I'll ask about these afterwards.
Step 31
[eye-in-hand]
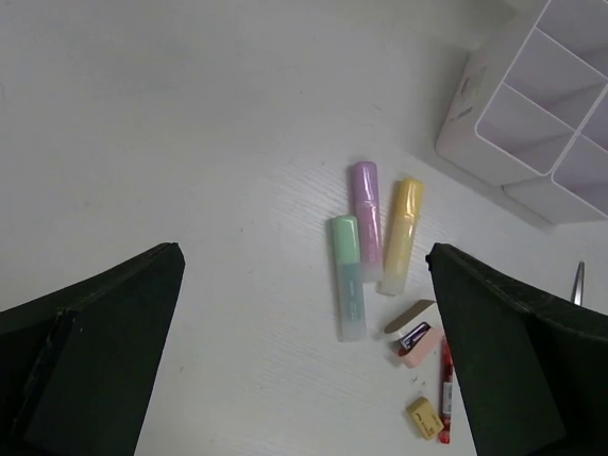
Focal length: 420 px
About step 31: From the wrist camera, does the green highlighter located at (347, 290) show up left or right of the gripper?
Right.

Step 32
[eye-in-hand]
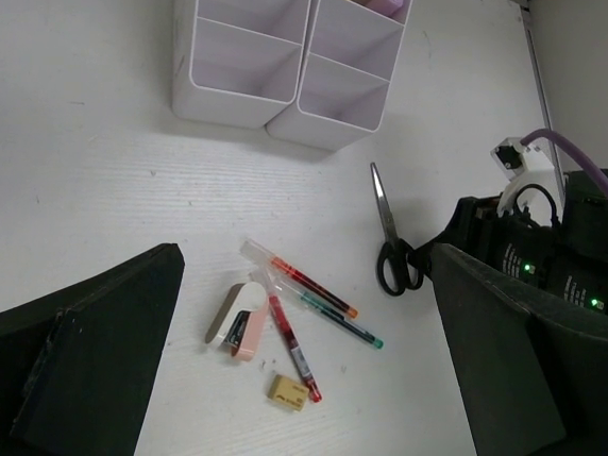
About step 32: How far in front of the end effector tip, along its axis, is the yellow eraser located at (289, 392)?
2.6 cm.

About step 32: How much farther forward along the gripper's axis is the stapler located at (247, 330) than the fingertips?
6.2 cm.

